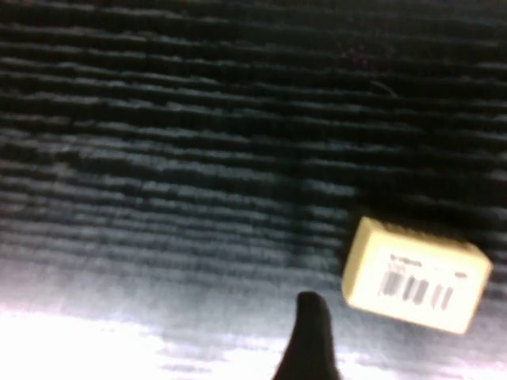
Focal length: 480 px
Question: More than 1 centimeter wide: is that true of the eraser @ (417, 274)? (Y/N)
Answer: Y

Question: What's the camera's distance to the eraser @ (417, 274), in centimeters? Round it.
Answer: 13

